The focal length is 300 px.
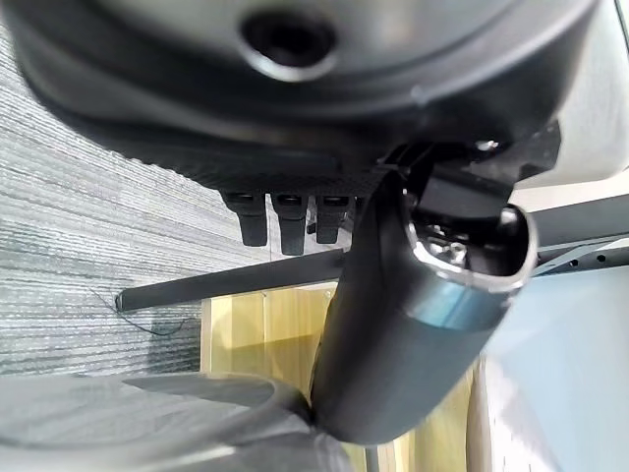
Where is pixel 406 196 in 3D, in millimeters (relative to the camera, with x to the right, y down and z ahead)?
(16, -11, 61)

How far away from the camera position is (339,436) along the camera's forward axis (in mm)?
91

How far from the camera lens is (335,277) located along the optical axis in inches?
9.30

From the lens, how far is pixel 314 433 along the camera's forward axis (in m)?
0.096

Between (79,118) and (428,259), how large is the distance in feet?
0.205

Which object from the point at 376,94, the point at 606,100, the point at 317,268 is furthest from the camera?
the point at 606,100

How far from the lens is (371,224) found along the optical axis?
2.54 inches

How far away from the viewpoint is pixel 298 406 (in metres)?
0.103

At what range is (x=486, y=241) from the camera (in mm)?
65

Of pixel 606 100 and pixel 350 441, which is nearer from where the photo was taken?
pixel 350 441

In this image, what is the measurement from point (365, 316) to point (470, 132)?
4.2 cm

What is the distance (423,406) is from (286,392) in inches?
2.09

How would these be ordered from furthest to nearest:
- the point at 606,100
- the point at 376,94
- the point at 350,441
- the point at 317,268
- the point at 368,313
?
the point at 606,100
the point at 317,268
the point at 350,441
the point at 368,313
the point at 376,94

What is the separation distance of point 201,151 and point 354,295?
43 mm

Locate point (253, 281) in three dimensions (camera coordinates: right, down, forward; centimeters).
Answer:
(-6.8, 3.1, 26.9)

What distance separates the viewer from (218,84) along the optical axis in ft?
0.140

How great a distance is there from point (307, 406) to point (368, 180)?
3.16 inches

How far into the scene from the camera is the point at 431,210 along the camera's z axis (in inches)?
2.42

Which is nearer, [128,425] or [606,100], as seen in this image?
[128,425]

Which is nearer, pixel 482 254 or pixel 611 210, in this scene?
pixel 482 254

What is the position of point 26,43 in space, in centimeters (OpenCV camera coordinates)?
(-4.2, -2.9, 4.0)

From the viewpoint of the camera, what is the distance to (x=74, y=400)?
0.488 feet

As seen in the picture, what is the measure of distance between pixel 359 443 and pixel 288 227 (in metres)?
0.100
